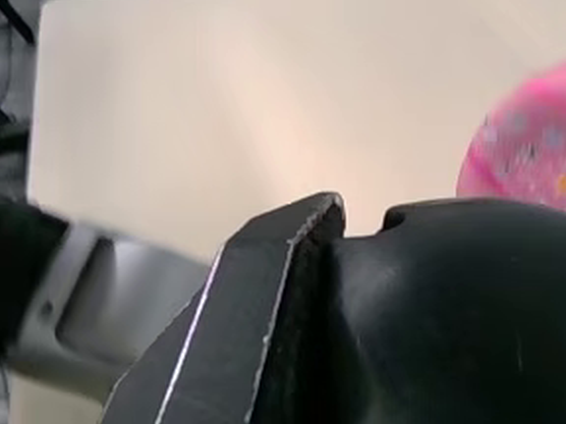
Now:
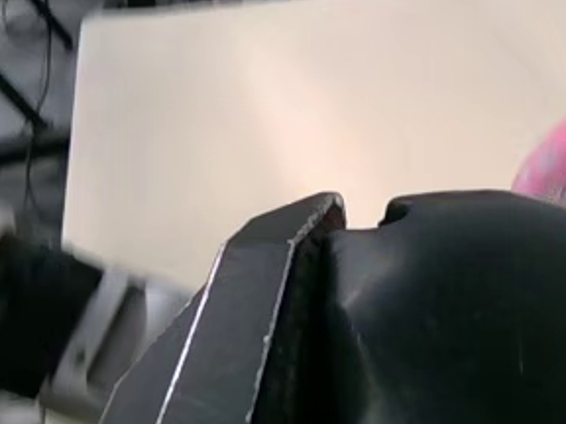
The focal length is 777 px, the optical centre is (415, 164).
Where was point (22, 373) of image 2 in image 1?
out of view
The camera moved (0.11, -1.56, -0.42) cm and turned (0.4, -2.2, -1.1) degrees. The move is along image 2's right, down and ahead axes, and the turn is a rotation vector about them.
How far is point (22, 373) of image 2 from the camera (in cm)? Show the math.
Same point in image 1: out of view, so can't triangulate
Depth ≈ 27.8 cm
